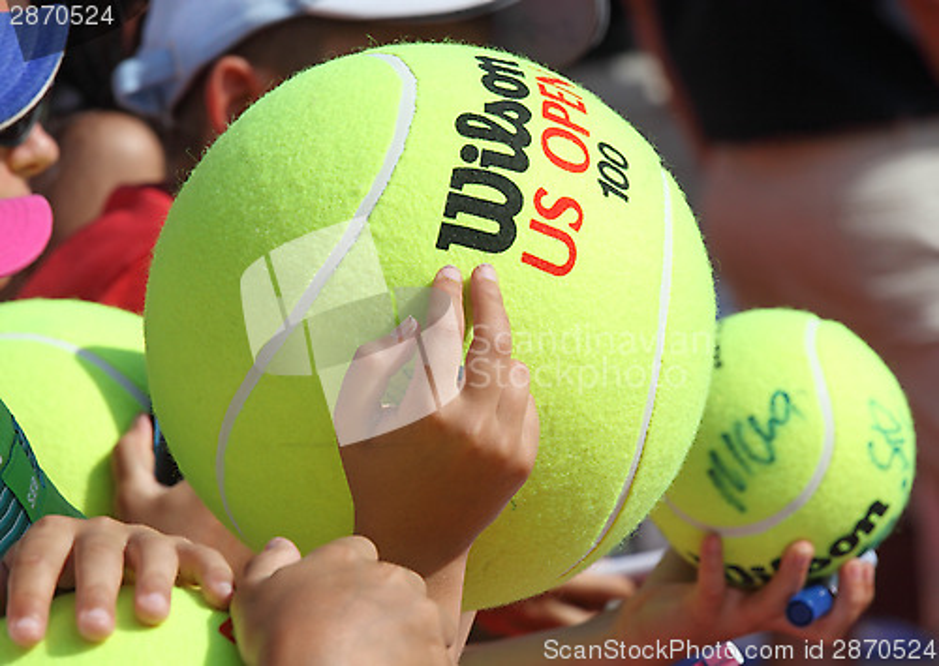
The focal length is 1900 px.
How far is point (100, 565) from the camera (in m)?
0.699
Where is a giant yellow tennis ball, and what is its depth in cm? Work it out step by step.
Pixel: (365, 259)
Edge pixels: (156, 265), (708, 327)
Span in pixels = √((708 - 156)² + (327 - 265)²) = 555 px
Actual span ≈ 23.0 cm
Distance from the camera = focal length · actual span / span in pixels = 1900 · 23.0 / 555 = 78.7 cm
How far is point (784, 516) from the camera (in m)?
1.019
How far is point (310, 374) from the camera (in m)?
0.761
